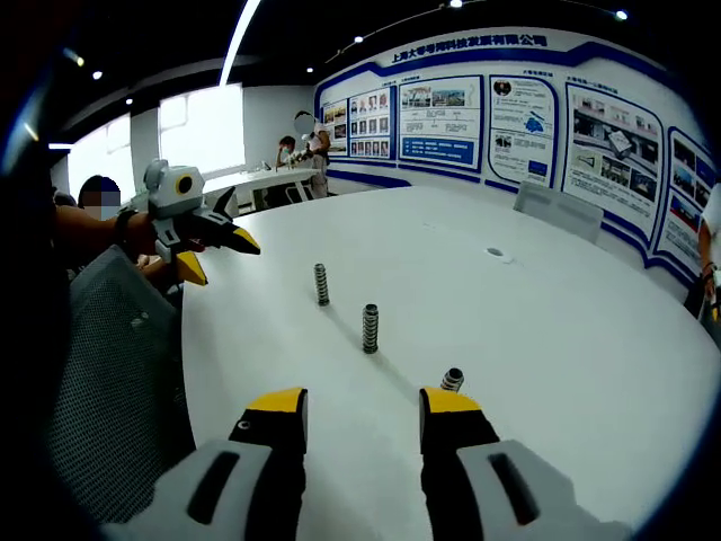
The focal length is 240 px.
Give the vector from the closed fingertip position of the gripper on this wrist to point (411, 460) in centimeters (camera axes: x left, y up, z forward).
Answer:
(-3.3, -8.2, 1.9)

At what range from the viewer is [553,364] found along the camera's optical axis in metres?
0.208

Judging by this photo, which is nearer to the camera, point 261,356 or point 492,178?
point 261,356

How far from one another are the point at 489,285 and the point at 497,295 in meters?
0.029

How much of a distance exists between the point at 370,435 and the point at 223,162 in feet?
15.931

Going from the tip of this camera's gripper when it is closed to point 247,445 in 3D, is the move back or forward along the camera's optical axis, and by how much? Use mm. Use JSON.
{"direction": "back", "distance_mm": 70}

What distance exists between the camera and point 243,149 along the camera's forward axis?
3.621m

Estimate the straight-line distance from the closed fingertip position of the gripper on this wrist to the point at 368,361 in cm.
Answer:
11.6

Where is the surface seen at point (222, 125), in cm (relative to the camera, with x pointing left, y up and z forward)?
(264.0, 282.3, 312.8)

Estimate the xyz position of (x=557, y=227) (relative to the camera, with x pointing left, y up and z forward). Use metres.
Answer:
(-0.808, 0.215, 0.742)

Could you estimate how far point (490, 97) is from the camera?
150.7 centimetres

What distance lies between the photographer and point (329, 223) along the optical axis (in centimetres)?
62.8

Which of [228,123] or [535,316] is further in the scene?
[228,123]

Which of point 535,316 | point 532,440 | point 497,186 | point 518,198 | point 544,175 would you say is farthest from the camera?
point 497,186

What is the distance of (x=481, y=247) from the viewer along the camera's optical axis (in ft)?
1.643

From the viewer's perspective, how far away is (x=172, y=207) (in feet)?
0.712

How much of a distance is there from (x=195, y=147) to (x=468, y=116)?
437.6 centimetres

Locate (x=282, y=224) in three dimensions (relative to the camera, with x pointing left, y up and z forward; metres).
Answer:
(0.236, 0.152, 0.636)

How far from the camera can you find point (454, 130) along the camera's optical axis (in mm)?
2009

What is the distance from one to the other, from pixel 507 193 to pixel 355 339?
2251 mm

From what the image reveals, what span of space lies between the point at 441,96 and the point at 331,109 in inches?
96.86

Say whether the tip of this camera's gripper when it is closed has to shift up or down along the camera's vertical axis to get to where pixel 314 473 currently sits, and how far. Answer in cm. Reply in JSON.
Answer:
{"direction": "down", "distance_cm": 8.9}

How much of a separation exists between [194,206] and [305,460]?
33.1cm

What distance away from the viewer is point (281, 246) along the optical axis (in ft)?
1.646

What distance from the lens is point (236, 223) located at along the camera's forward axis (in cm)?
67.8

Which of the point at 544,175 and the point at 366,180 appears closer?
the point at 544,175

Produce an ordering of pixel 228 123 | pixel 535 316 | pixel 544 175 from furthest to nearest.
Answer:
pixel 228 123, pixel 544 175, pixel 535 316
